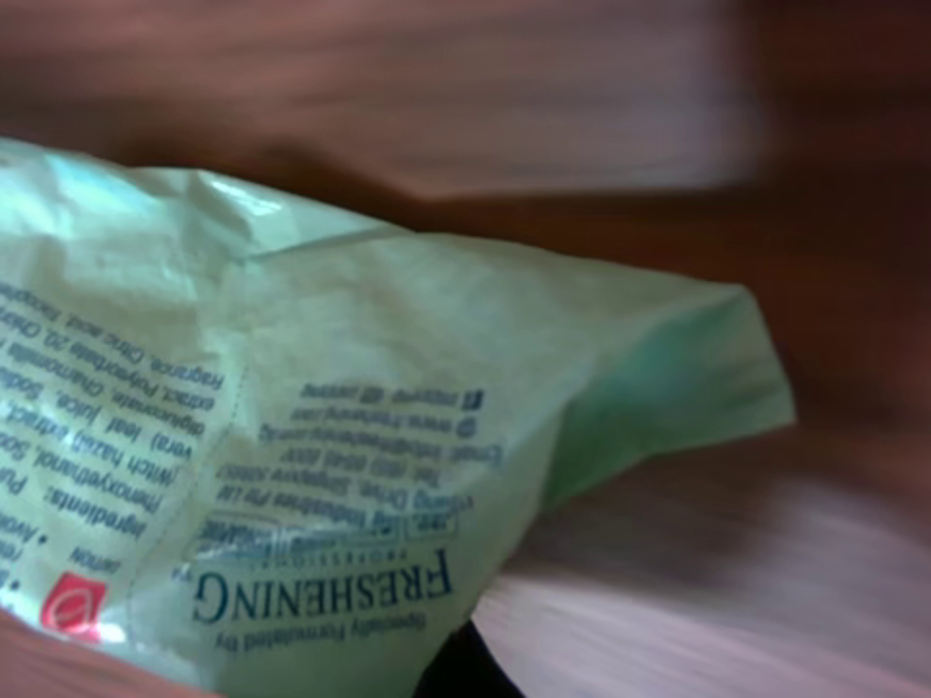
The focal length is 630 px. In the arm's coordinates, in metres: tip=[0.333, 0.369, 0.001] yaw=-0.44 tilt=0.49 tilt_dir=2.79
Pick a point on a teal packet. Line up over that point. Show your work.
Teal packet: pixel (218, 408)
Spot straight below the gripper: (403, 538)
Gap right in the image ≈ -0.014 m
Gap up in the image ≈ 0.033 m
Image right, in the arm's axes = (cos(yaw), sin(yaw)) = (cos(-0.44), sin(-0.44)) = (0.905, -0.426)
Image up, in the arm's axes = (-sin(yaw), cos(yaw)) = (0.426, 0.905)
Move = gap right × image right + gap up × image up = -0.014 × (0.905, -0.426) + 0.033 × (0.426, 0.905) = (0.001, 0.036) m
Goal = tip + move = (0.333, 0.369) + (0.001, 0.036) = (0.334, 0.405) m
Length of the move = √(0.001² + 0.036²) = 0.036 m
Already lined up (within 0.02 m)? 0.036 ≥ 0.02, so no
